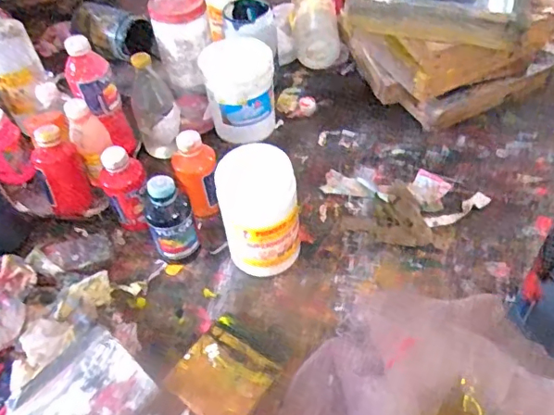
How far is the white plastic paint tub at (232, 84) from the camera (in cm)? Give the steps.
Edges: (236, 37), (236, 144)
Physical span ≈ 17.7 cm
Span in the image = 144 − 37 = 107 px
Focal length ≈ 520 px
Distance from the camera = focal length × physical span ÷ span in the image = 520 × 17.7 ÷ 107 = 86.0 cm
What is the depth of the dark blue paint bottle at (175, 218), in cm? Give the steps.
Edges: (154, 175), (184, 260)
Physical span ≈ 11.7 cm
Span in the image = √((184 − 154)² + (260 − 175)²) = 90 px
Distance from the camera = focal length × physical span ÷ span in the image = 520 × 11.7 ÷ 90 = 67.6 cm
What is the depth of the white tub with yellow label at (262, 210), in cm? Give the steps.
Edges: (247, 144), (273, 275)
Physical span ≈ 16.7 cm
Span in the image = √((273 − 247)² + (275 − 144)²) = 134 px
Distance from the camera = focal length × physical span ÷ span in the image = 520 × 16.7 ÷ 134 = 64.8 cm
